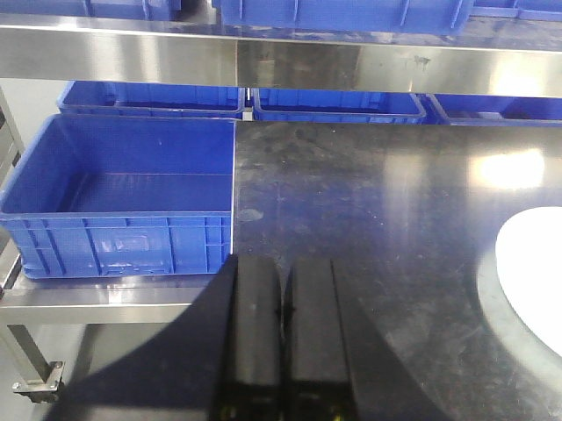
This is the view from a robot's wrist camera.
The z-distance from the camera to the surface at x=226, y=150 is 1.037m.
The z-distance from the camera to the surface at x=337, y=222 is 0.408m.
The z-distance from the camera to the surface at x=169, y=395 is 0.061m.
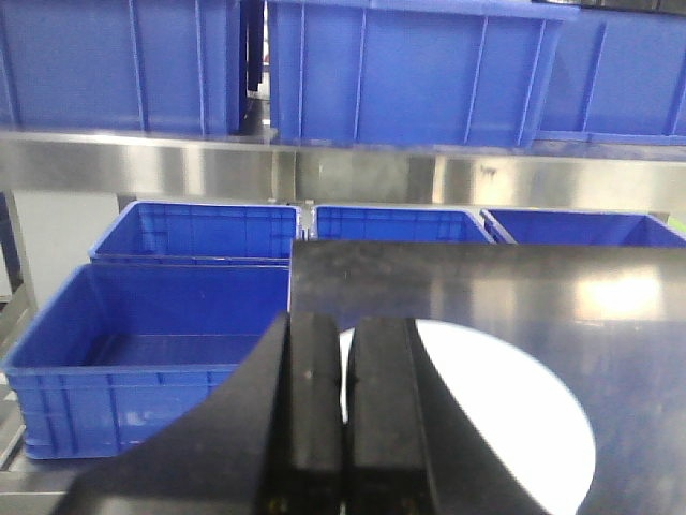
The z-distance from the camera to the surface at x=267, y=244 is 1.429m.
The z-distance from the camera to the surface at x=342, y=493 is 0.079m.
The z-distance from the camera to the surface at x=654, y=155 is 0.645m.
